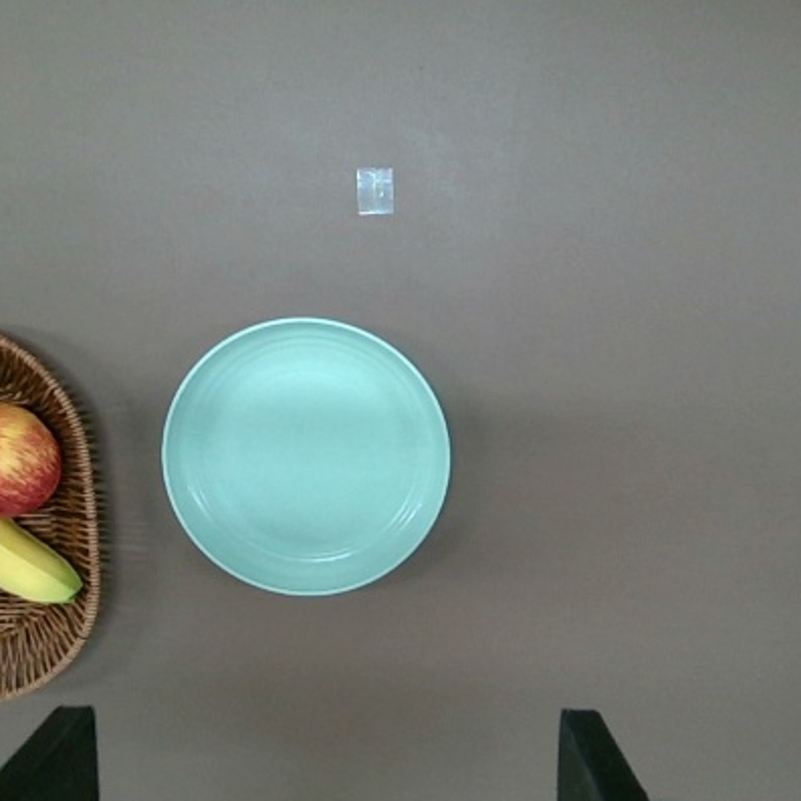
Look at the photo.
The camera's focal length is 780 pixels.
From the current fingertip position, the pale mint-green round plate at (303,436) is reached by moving four centimetres to the left, two centimetres up and forty centimetres forward.
